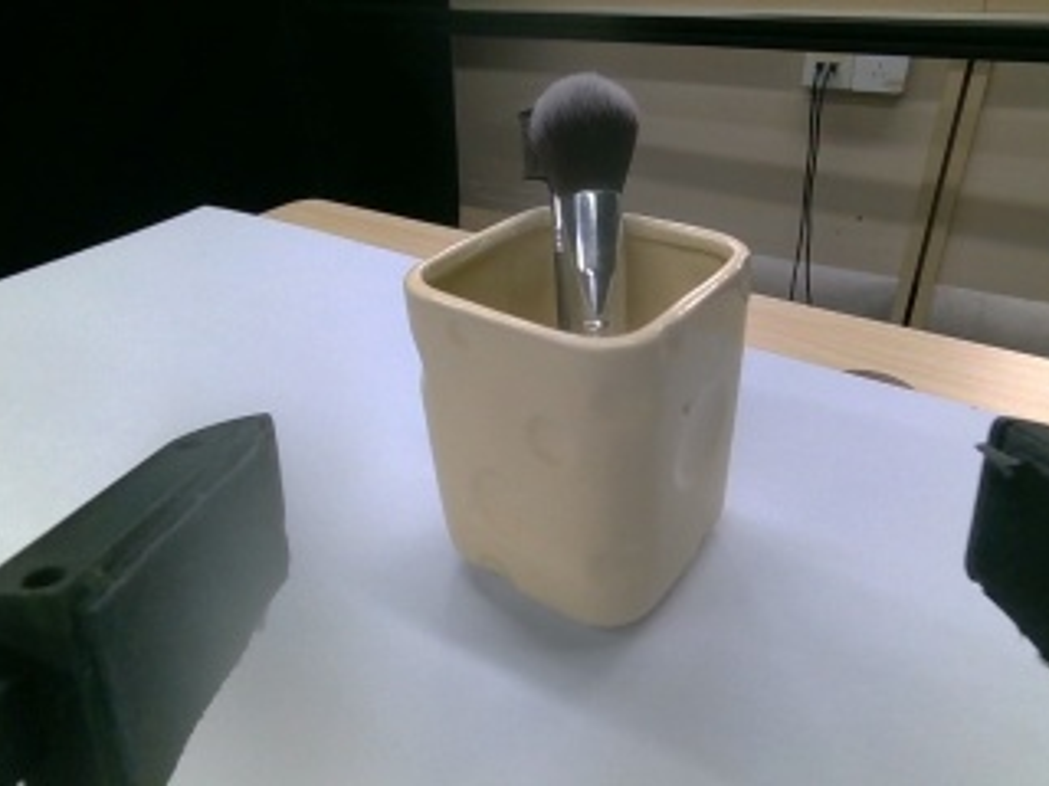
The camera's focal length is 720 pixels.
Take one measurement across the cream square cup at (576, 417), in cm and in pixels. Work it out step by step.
True size ≈ 9.5 cm
Edges: (423, 412), (731, 423)
Size in pixels = √((731 - 423)² + (423 - 412)²) = 308 px
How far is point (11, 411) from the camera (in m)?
0.354
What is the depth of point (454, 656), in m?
0.223
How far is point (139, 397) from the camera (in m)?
0.358
